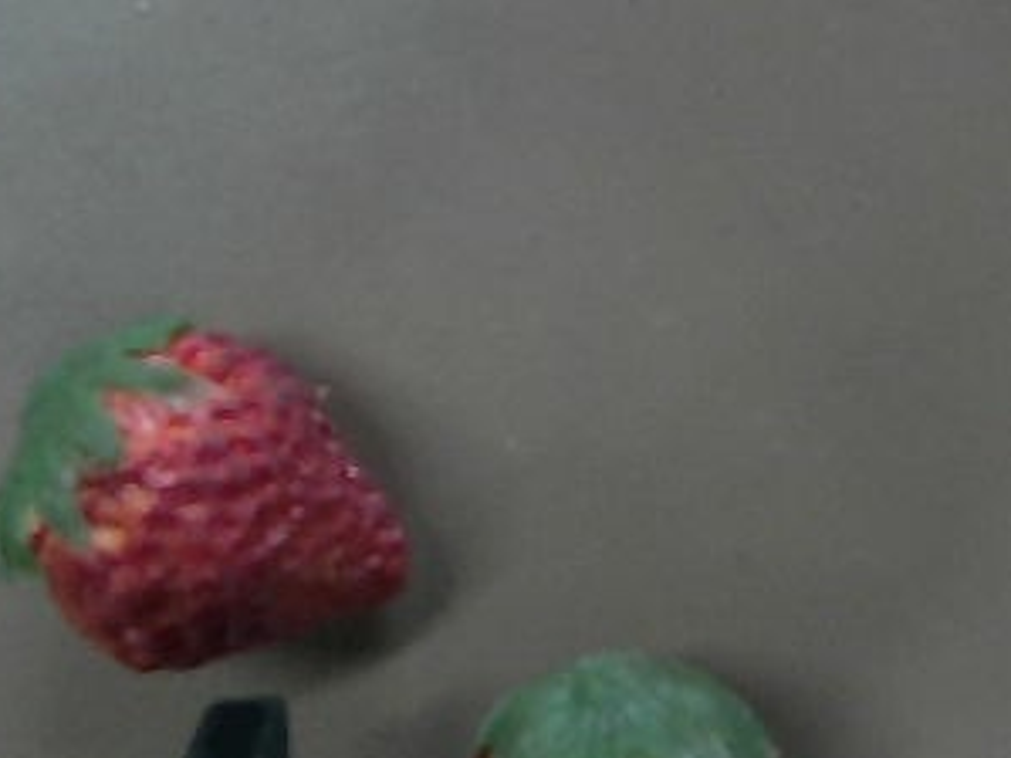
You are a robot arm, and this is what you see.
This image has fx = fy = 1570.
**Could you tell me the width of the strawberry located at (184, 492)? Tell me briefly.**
1.3 inches, roughly.

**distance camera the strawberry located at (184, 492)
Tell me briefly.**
Roughly 5.4 inches.

